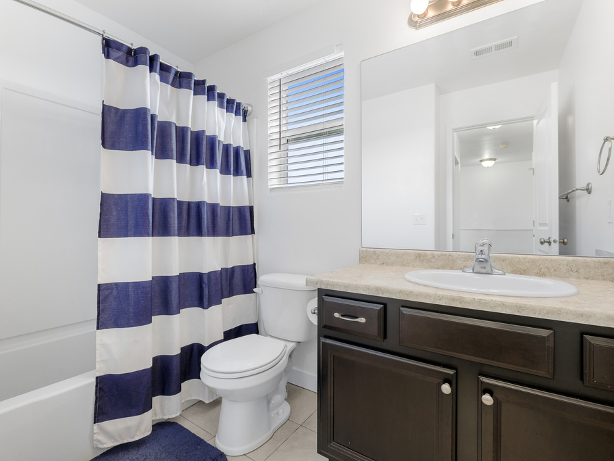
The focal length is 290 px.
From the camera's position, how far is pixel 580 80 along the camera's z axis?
122 centimetres

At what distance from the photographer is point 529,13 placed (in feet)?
4.37

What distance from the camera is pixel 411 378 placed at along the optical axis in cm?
102

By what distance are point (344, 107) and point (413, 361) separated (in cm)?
148

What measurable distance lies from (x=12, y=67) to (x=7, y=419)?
1.81 metres

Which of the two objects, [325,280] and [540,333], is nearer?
[540,333]

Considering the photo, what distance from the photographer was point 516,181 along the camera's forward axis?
1352mm

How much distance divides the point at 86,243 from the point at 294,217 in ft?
4.55

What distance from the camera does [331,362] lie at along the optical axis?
121 cm

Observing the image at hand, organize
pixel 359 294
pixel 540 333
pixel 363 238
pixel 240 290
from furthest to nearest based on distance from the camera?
pixel 240 290 > pixel 363 238 > pixel 359 294 > pixel 540 333

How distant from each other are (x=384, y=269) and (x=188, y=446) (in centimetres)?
133

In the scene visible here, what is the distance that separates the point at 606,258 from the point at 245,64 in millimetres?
2460

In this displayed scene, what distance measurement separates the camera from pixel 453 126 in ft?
4.87

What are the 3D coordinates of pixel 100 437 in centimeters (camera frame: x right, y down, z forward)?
(-97, 97, 137)

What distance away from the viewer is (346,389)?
3.85 feet

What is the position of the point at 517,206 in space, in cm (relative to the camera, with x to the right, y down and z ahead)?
(97, -11, 136)

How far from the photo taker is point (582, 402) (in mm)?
764

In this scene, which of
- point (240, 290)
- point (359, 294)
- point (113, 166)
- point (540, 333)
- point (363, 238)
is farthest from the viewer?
point (240, 290)

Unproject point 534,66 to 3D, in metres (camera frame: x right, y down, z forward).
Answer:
(1.03, -0.74, 1.32)

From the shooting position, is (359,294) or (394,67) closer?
(359,294)

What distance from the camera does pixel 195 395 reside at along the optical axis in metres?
1.79

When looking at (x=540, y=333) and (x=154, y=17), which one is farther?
(x=154, y=17)

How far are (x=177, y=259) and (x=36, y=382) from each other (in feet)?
3.62
